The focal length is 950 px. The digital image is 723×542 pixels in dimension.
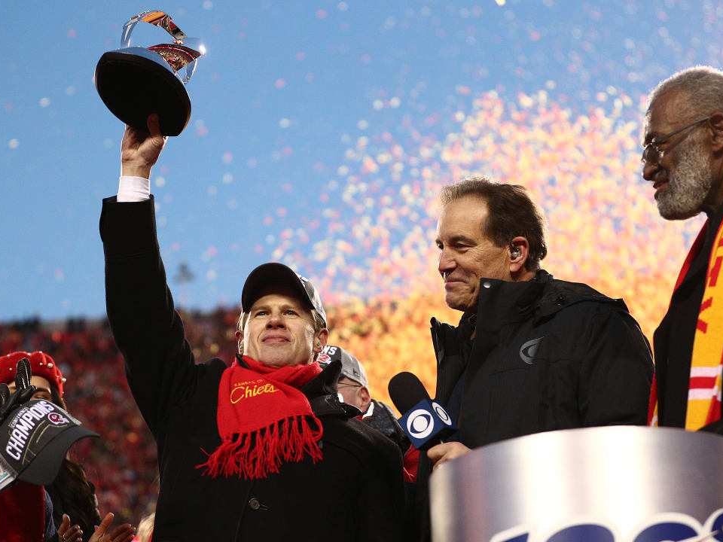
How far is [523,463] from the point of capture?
5.53 ft

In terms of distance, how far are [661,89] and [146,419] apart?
2.05m

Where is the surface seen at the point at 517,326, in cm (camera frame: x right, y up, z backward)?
(51, -18, -314)

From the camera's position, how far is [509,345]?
10.1 feet

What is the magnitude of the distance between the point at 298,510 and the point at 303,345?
2.30ft

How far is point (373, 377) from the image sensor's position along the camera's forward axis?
19.7m

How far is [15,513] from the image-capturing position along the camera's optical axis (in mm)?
3196

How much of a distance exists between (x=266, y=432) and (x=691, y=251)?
4.82ft

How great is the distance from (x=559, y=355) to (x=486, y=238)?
2.13ft

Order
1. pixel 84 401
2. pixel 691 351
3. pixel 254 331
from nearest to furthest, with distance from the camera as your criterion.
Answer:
pixel 691 351, pixel 254 331, pixel 84 401

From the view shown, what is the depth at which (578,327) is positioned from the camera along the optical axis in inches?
119

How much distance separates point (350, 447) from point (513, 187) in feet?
3.89

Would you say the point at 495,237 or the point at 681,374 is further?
the point at 495,237

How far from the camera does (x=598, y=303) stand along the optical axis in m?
3.12

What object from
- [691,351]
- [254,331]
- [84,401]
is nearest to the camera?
[691,351]

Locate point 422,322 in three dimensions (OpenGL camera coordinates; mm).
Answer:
(1377, -1158, -21294)

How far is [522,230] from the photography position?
350 cm

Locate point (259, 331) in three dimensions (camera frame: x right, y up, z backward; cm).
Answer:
(-38, -23, -352)

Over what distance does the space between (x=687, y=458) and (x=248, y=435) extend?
177 centimetres

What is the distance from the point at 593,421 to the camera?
9.24ft

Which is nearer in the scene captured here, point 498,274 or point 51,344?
point 498,274

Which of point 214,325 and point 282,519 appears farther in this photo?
point 214,325

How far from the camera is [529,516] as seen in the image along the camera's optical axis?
1.66 metres
